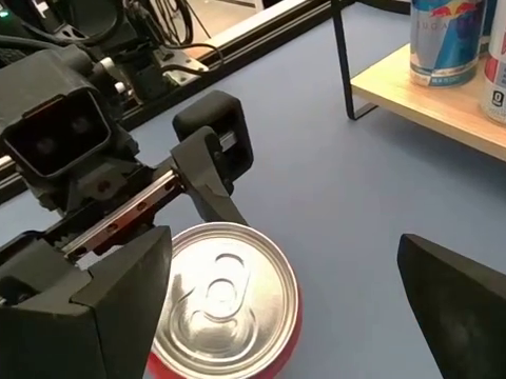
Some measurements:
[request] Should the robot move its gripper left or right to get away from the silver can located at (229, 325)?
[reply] Right
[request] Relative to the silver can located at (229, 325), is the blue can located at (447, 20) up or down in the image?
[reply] Up
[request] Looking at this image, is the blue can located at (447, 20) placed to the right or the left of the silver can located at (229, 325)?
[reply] Right
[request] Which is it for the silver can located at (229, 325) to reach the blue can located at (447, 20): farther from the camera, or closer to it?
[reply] Farther
